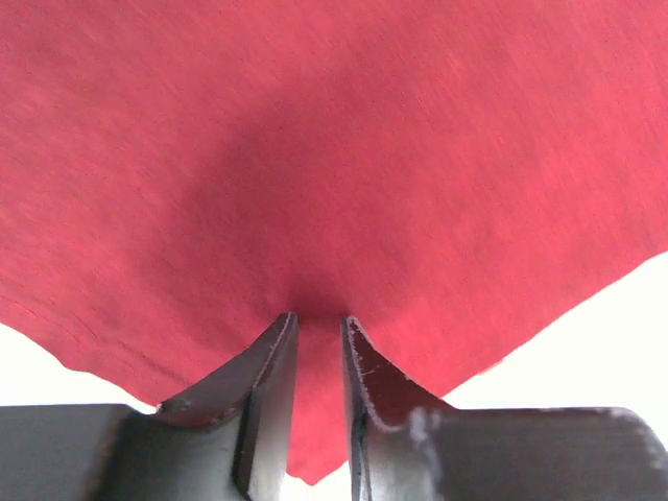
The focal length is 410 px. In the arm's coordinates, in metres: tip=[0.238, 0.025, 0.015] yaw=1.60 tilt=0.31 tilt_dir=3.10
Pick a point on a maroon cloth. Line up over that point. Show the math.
Maroon cloth: pixel (439, 171)
Spot straight below the gripper: (318, 317)
Gap right in the picture ≈ 0.040 m
Gap up in the picture ≈ 0.054 m
Picture right, in the arm's axes = (cos(yaw), sin(yaw)) = (cos(1.60), sin(1.60)) = (-0.029, 1.000)
Picture up, in the arm's axes = (-sin(yaw), cos(yaw)) = (-1.000, -0.029)
Move = gap right * picture right + gap up * picture up = 0.040 * (-0.029, 1.000) + 0.054 * (-1.000, -0.029) = (-0.055, 0.038) m
Goal = tip + move = (0.238, 0.025) + (-0.055, 0.038) = (0.183, 0.063) m
Length of the move = sqrt((-0.055)^2 + 0.038^2) = 0.067 m
Lined up to begin with (within 0.02 m)? 0.067 >= 0.02, so no
